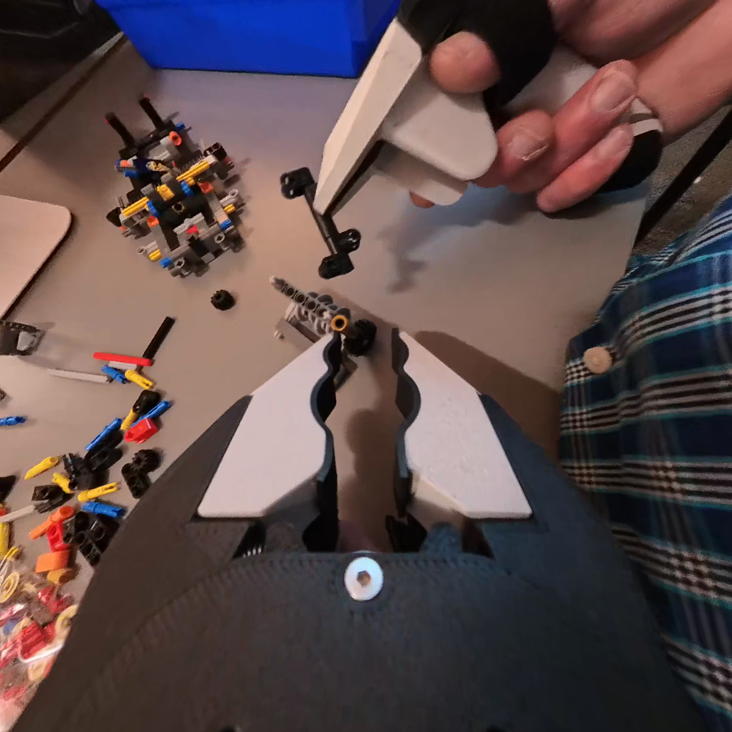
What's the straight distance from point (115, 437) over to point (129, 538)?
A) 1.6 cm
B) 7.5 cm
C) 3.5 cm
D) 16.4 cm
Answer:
D)
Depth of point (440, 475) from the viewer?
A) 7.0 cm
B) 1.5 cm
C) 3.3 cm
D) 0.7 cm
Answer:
A)
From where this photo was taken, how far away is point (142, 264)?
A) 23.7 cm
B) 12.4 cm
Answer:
A)
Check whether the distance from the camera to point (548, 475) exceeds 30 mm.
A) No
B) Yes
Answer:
B)
